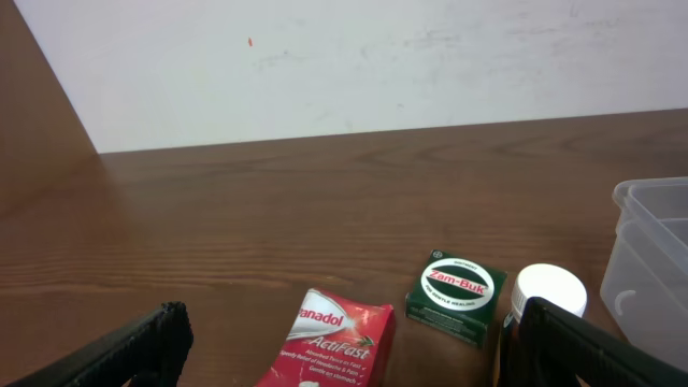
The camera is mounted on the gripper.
1. is the red Panadol packet left or right of the white cap seen at 545,281 in this picture?
Left
2. State whether the red Panadol packet lies to the right or left of the green Zam-Buk box seen at 453,297 as seen in the image.
Left
3. Would carrying the white cap seen at 545,281 to the green Zam-Buk box seen at 453,297 move it farther from the camera or closer to the camera?
Farther
4. Looking at this image, if the gripper moves 40 mm forward, will the fingertips stop short of the red Panadol packet?
Yes
